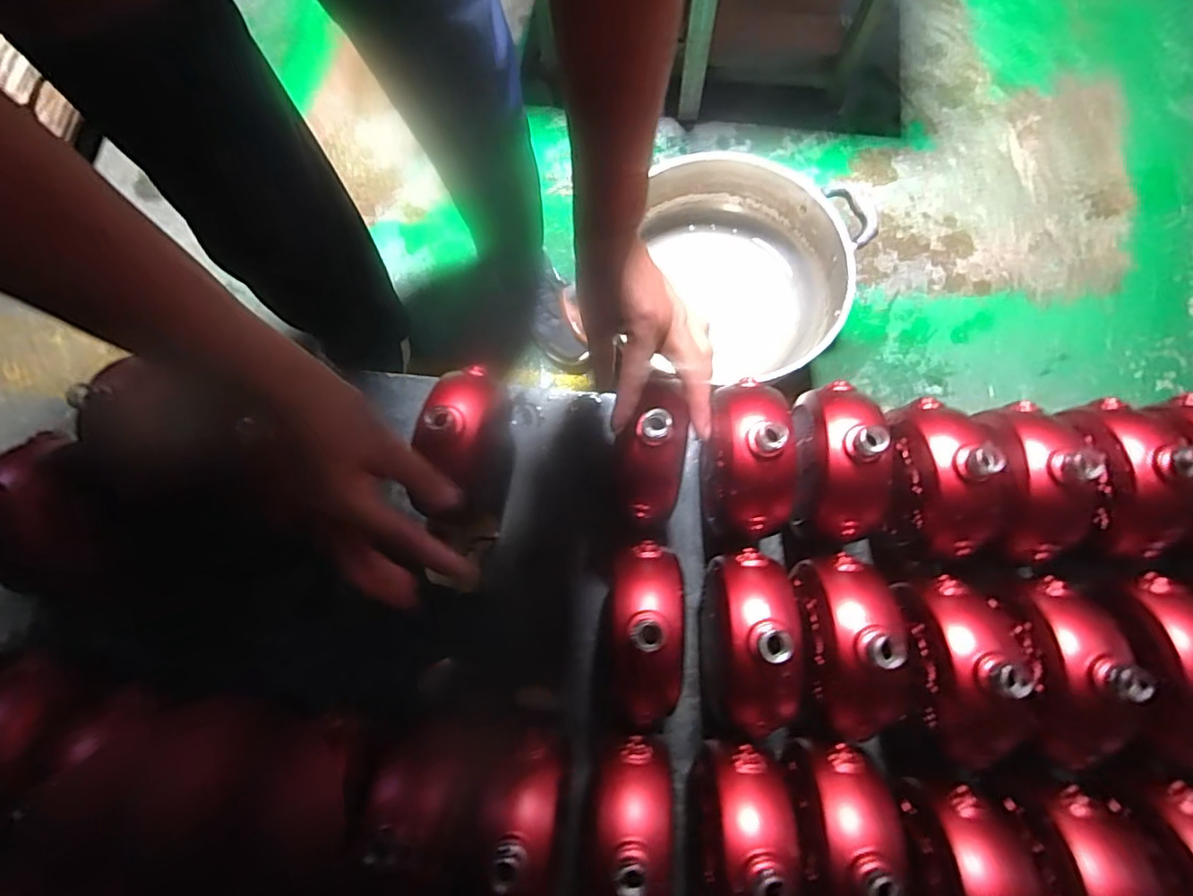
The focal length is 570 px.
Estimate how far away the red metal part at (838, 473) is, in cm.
48.6
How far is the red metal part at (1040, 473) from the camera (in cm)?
46.6
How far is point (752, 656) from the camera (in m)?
0.440
